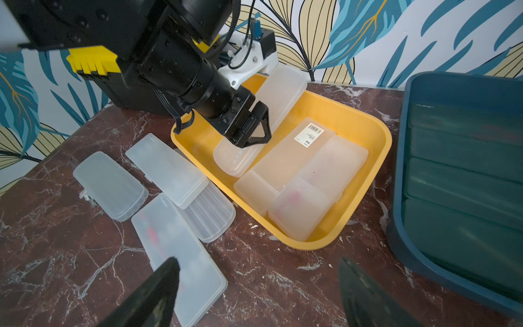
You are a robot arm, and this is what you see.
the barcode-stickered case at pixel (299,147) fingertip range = 10.9 inches
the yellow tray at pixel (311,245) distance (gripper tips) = 5.5 inches
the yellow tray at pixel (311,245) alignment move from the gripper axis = 2.5 inches right / 3.5 inches down
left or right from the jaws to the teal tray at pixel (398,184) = right
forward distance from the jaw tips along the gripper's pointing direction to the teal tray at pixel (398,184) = 5.4 inches
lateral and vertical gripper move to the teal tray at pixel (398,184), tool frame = 7.1 inches right / 1.7 inches down
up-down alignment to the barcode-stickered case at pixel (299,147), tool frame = 1.8 inches down
